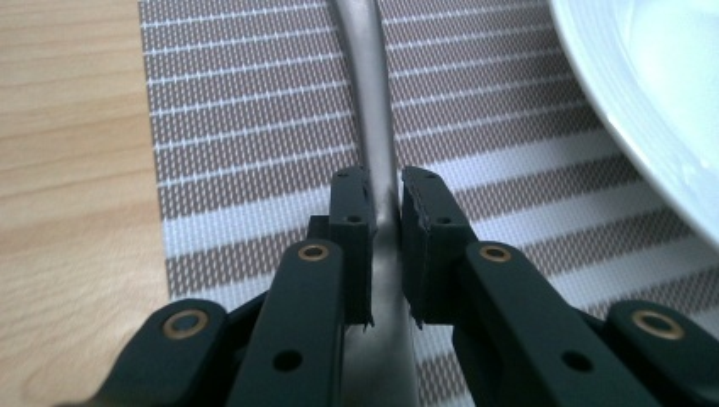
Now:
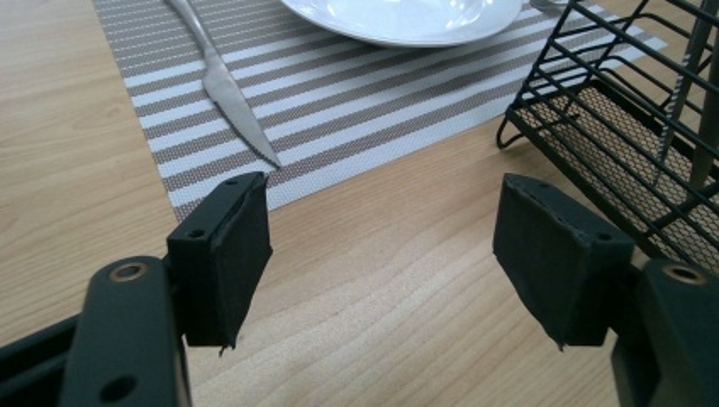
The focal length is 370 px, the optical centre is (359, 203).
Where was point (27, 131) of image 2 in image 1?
out of view
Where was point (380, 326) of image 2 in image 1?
out of view
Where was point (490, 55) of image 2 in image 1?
out of view
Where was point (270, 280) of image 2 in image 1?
out of view
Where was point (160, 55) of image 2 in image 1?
[251, 146]
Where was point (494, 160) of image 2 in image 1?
out of view
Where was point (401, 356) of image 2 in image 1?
out of view
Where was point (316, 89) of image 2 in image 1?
hidden
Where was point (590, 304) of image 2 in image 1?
on the gripper
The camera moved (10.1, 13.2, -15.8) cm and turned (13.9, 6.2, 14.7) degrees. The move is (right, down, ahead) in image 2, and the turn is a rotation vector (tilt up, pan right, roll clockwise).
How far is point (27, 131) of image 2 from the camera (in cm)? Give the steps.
In image 1: out of view, so can't triangulate
Depth by eye ~ 21.8 cm
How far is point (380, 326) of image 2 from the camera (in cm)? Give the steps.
In image 1: out of view, so can't triangulate
Depth by eye ~ 16.6 cm
